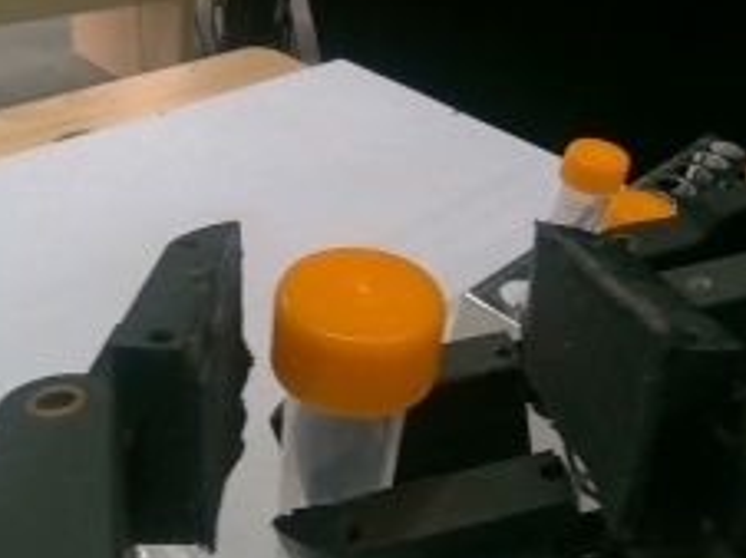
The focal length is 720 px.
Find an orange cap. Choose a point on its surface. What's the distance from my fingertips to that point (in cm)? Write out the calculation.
Where the fingertips would meet: at (376, 283), depth ≈ 11.2 cm
Orange cap: at (358, 328), depth ≈ 8.5 cm
Forward = object depth − fingertip depth = 8.5 − 11.2 = -2.7 cm
Right of the fingertips ≈ -0.5 cm
Down from the fingertips ≈ 0.5 cm
Straight-line distance = √(forward² + right² + down²) = √((-2.7)² + (-0.5)² + 0.5²) = 2.8 cm
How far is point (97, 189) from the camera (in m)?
0.43
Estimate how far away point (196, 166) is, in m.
0.46
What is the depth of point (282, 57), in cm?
68.4
